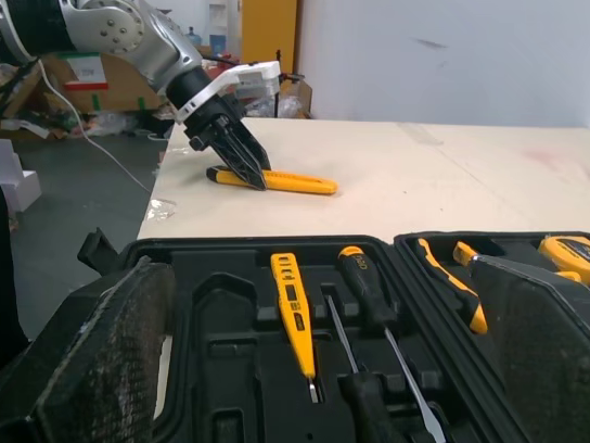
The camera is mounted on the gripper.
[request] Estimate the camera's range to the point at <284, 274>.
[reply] 29.3 cm from the camera.
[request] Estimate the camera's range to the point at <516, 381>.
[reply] 8.0 cm from the camera.
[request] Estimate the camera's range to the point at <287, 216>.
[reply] 40.5 cm from the camera.
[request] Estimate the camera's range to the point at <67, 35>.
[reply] 36.2 cm from the camera.
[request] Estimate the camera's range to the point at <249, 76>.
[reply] 42.5 cm from the camera.
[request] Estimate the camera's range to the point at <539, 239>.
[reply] 35.4 cm from the camera.
